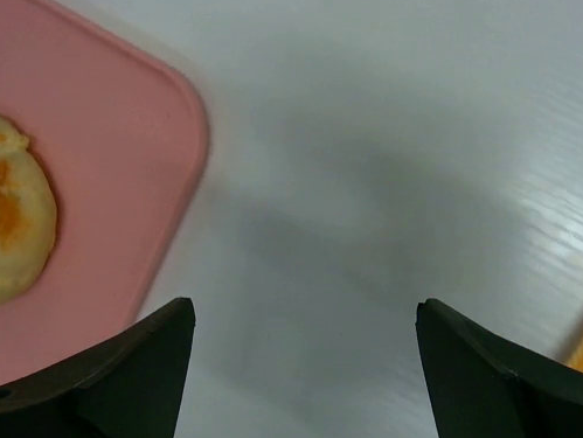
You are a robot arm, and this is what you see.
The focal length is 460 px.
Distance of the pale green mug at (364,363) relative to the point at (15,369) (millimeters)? I'd need a view that shows the pale green mug, and this one doesn't.
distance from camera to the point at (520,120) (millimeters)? It's 165 millimeters away.
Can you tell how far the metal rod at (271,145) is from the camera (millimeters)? There isn't a metal rod in this view.
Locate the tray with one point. (83,110)
